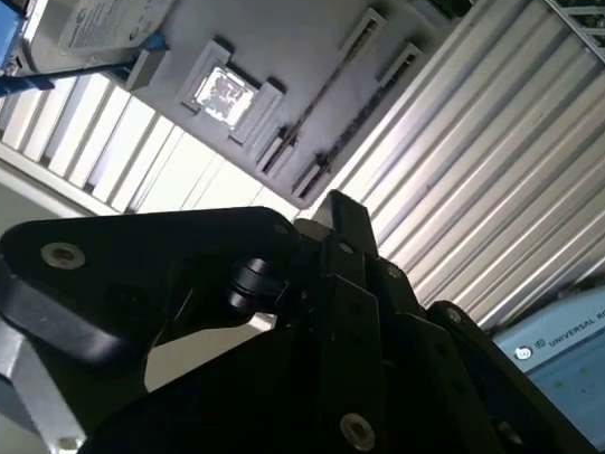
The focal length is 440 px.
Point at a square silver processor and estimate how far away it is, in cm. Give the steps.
Position in the image: (226, 96)
Endpoints: (204, 81), (245, 110)
Span in pixels = sqrt((245 - 204)**2 + (110 - 81)**2) = 50 px
Physical span ~ 3.6 cm
Distance = focal length * physical span / span in pixels = 440 * 3.6 / 50 = 31.7 cm
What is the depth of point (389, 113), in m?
0.353
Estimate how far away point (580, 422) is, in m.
0.458
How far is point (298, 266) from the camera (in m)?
0.112
